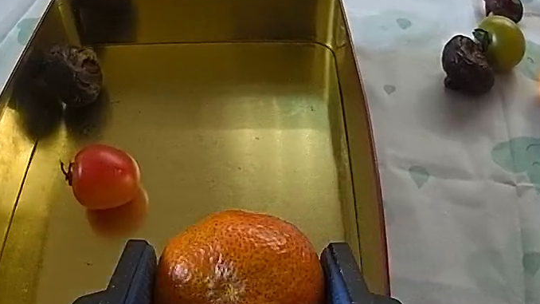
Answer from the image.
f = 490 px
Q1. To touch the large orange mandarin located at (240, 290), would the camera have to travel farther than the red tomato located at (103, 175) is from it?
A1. no

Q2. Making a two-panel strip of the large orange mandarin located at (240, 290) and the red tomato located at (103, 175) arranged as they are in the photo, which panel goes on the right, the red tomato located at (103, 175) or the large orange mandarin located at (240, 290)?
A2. the large orange mandarin

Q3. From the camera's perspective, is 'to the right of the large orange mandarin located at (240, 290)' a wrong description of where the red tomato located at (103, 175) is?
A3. yes

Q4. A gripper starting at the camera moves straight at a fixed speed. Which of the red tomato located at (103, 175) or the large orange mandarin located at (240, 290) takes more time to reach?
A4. the red tomato

